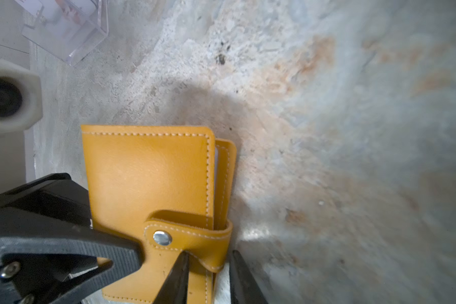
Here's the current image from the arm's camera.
alignment move for the card holder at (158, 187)?
Answer: 23 millimetres to the left and 40 millimetres up
Distance from the jaw tips to the card holder along the approach axis?
Answer: approx. 9 millimetres
